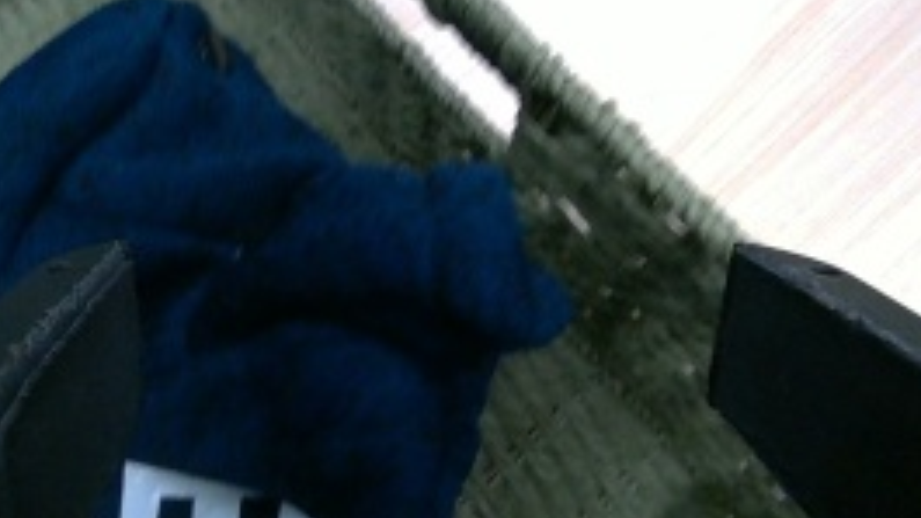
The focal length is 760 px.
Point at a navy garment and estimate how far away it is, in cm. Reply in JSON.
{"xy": [342, 290], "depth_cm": 14.3}
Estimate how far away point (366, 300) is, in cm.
14.2
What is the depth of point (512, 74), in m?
0.162
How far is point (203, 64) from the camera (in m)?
0.176
